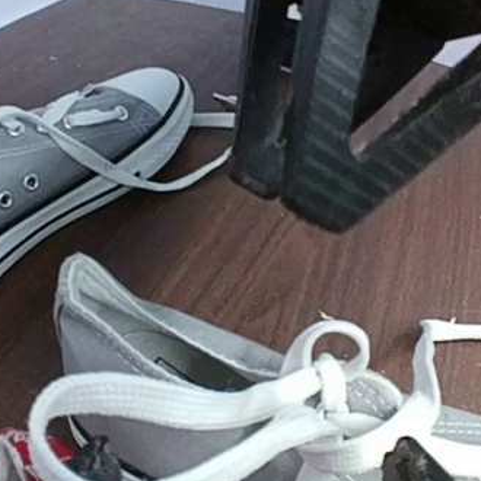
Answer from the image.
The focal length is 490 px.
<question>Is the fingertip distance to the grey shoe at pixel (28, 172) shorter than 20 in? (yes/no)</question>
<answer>Yes.</answer>
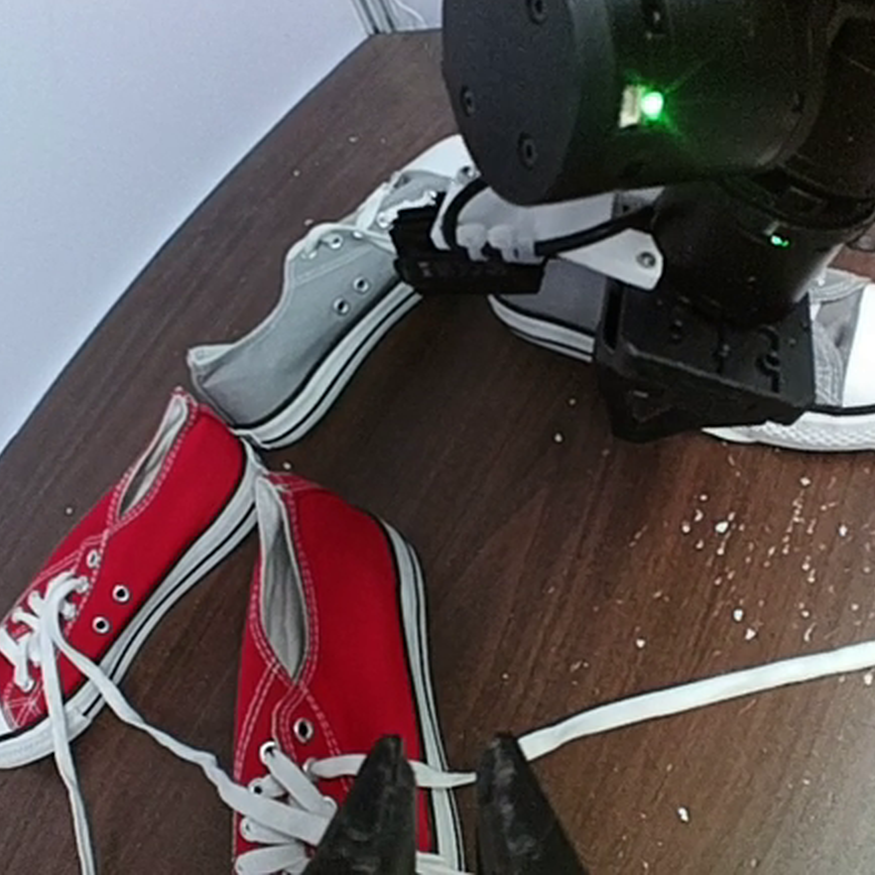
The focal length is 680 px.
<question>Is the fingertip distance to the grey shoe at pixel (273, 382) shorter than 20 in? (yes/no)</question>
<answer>Yes.</answer>
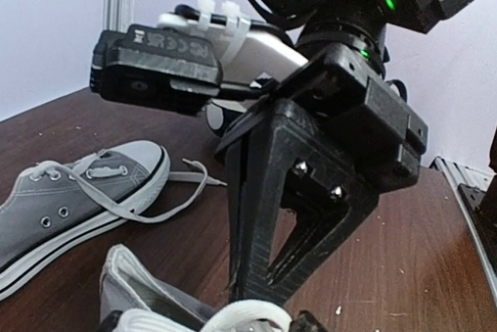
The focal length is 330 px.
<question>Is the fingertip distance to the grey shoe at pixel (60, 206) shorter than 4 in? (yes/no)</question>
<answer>No.</answer>
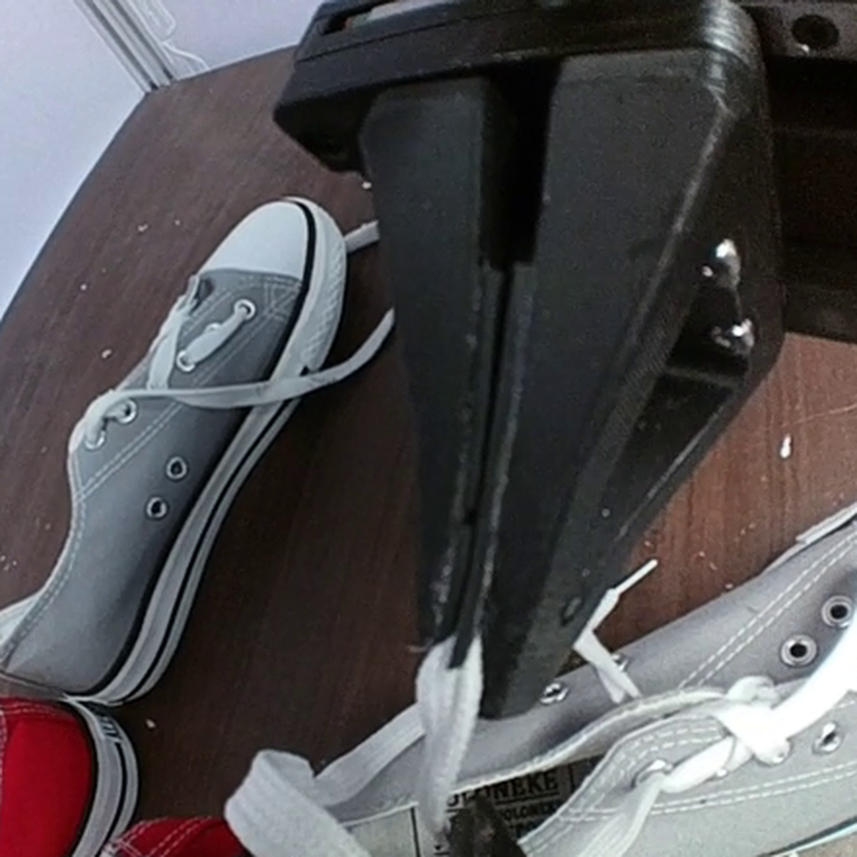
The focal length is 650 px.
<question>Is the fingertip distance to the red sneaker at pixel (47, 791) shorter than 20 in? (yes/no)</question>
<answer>Yes.</answer>
